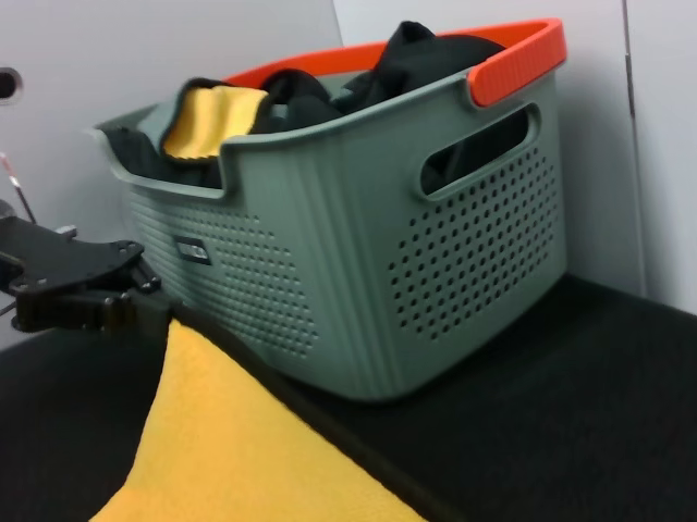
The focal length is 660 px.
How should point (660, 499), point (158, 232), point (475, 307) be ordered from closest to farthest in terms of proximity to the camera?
point (660, 499), point (475, 307), point (158, 232)

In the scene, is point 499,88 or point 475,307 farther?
point 475,307

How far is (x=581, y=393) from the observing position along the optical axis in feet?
1.403

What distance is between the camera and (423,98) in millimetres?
376

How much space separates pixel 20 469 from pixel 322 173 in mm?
325

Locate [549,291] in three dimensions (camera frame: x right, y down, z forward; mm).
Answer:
(162, 24, 555)

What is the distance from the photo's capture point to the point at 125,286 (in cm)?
45.3

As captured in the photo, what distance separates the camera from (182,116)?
54.1cm

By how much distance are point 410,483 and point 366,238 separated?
144 millimetres

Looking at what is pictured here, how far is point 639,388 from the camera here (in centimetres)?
41.8

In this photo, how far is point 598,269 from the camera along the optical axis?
1.940ft

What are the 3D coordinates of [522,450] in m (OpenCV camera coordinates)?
(0.098, 0.111, 0.391)

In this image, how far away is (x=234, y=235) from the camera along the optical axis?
44.1 centimetres

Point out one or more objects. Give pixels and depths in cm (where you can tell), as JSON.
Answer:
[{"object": "storage box", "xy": [350, 262], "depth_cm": 39.9}, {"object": "orange rim handle", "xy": [516, 61], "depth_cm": 41.7}, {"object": "towel", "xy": [218, 436]}]

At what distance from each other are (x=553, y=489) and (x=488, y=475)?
0.037 m

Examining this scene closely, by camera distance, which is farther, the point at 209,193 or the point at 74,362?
the point at 74,362

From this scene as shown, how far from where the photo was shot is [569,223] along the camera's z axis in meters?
0.600

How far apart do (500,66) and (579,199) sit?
213 mm
